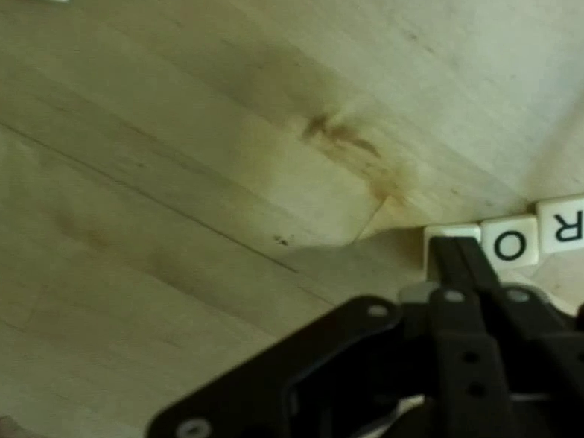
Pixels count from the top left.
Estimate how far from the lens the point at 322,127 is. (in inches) ~6.6 inches
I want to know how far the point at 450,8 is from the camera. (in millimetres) ~149 millimetres
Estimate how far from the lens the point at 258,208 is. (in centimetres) ~18.1 centimetres
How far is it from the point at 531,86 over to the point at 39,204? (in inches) ~6.2 inches
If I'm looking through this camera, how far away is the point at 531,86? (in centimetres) ~15.6 centimetres
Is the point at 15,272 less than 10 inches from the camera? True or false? true
